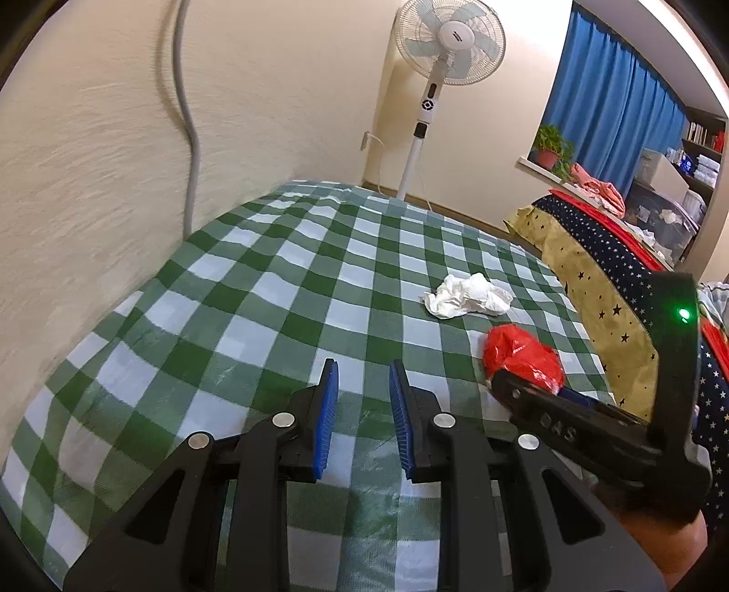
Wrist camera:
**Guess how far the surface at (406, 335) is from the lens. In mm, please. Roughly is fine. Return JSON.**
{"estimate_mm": 218}

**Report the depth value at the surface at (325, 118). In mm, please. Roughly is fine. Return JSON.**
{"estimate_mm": 508}

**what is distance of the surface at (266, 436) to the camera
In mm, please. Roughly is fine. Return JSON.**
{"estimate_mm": 69}

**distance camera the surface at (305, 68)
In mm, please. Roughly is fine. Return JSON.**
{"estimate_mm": 315}

